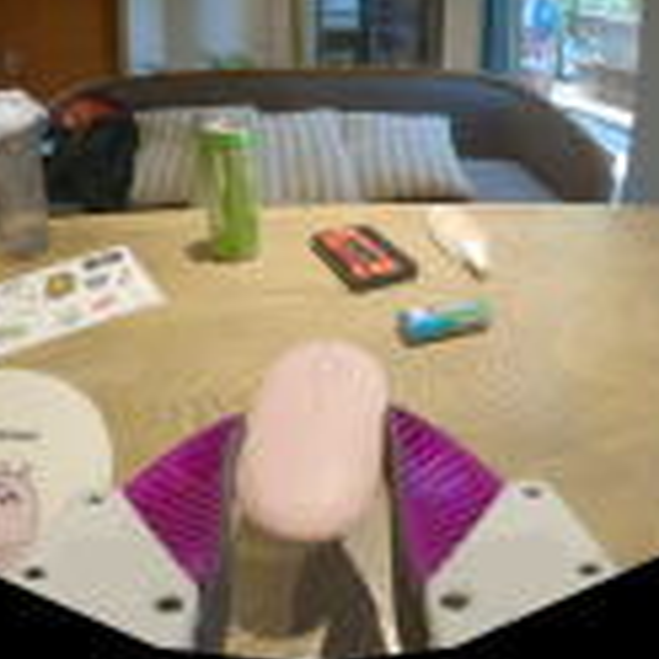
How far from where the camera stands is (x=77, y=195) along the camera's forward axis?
45.63 inches

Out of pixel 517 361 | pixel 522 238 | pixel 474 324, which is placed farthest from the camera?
pixel 522 238

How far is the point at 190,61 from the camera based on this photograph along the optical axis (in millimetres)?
2420

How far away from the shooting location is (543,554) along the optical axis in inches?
3.14

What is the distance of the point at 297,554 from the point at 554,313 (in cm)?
34.2

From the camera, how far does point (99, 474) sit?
27.9 centimetres

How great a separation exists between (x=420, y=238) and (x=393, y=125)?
0.93m

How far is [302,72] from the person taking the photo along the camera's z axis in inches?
55.91

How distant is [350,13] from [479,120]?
50.77 inches

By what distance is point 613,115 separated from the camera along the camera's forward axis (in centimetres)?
145.1

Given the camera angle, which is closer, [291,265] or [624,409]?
[624,409]

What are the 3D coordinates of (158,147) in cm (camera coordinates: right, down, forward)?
(-52.4, -54.0, 128.1)

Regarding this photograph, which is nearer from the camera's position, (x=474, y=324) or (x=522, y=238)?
(x=474, y=324)

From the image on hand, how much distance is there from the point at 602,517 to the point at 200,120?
1.42 meters

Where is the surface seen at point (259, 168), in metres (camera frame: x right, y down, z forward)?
(-0.190, -0.434, 1.215)

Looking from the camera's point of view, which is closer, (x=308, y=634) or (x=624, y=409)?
(x=308, y=634)

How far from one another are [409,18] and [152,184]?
206.4 cm

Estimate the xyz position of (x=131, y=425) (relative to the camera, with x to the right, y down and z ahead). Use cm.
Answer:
(-14.4, 7.6, 32.1)

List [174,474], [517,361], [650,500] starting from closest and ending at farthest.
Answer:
1. [174,474]
2. [650,500]
3. [517,361]

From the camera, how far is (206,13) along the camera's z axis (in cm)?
227.5

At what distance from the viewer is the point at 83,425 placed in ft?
1.02

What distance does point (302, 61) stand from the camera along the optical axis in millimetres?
2274

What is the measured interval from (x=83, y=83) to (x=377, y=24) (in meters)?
1.94
